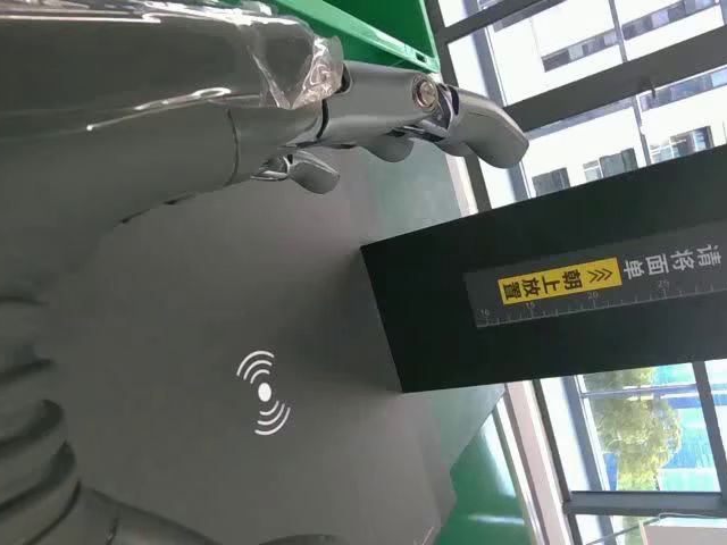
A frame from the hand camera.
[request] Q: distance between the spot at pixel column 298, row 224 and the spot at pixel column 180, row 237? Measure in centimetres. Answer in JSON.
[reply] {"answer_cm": 11.5}
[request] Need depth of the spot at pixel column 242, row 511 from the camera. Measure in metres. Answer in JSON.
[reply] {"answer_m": 0.277}
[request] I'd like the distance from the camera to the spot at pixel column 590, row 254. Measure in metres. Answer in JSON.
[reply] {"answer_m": 0.347}
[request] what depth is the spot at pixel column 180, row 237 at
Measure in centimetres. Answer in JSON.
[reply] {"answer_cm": 28.5}
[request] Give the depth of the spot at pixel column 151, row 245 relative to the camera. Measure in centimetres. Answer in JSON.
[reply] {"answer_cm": 26.8}
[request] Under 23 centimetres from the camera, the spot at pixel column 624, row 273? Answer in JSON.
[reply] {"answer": false}
